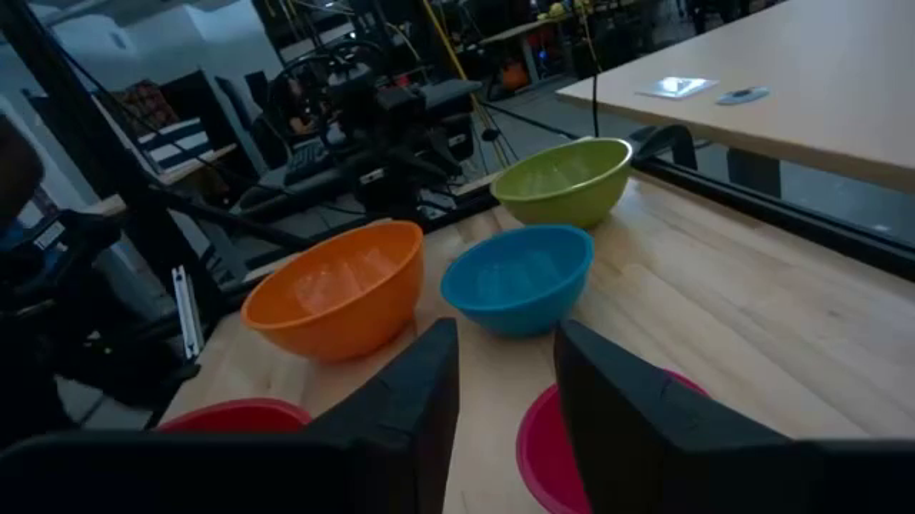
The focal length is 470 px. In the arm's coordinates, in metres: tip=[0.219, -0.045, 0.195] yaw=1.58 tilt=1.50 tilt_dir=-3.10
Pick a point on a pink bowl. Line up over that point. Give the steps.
Pink bowl: pixel (551, 443)
Spot straight below the gripper: below the image
Offset right in the image ≈ -0.013 m
Offset up in the image ≈ 0.125 m
Image right, in the arm's axes = (cos(yaw), sin(yaw)) = (cos(1.58), sin(1.58)) = (-0.009, 1.000)
Image up, in the arm's axes = (-sin(yaw), cos(yaw)) = (-1.000, -0.009)
Move = offset right * image right + offset up * image up = -0.013 * (-0.009, 1.000) + 0.125 * (-1.000, -0.009) = (-0.125, -0.014) m
New position = tip + move = (0.219, -0.045) + (-0.125, -0.014) = (0.094, -0.059) m
Length of the move = sqrt((-0.125)^2 + (-0.014)^2) = 0.126 m
Lined up before the move (within 0.02 m)? 0.126 >= 0.02, so no
